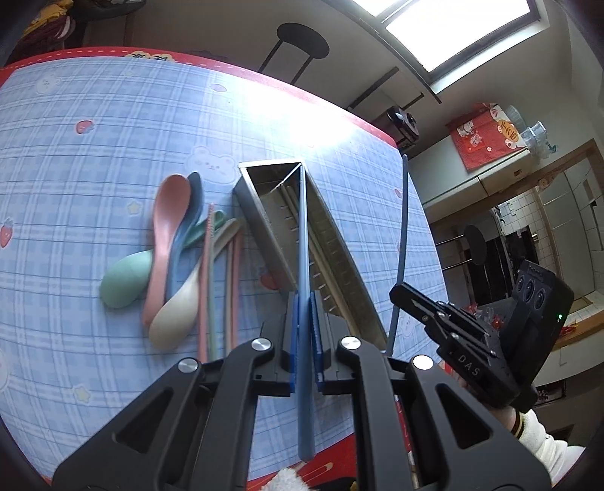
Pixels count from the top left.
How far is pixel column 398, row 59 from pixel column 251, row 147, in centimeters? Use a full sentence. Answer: A string stretched from pixel column 398, row 59 to pixel column 251, row 147 would measure 130.8 centimeters.
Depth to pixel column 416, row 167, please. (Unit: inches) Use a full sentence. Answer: Relative to the camera, pixel column 416, row 167 sits at a depth of 70.4 inches.
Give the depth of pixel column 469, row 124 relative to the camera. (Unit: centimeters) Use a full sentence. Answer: Relative to the camera, pixel column 469, row 124 sits at a depth of 133.8 centimeters.
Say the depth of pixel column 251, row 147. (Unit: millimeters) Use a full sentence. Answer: The camera sees pixel column 251, row 147 at a depth of 300 millimeters.
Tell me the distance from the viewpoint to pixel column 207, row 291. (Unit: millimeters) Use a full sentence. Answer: Pixel column 207, row 291 lies at roughly 193 millimeters from the camera.
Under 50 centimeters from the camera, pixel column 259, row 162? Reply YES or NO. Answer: YES
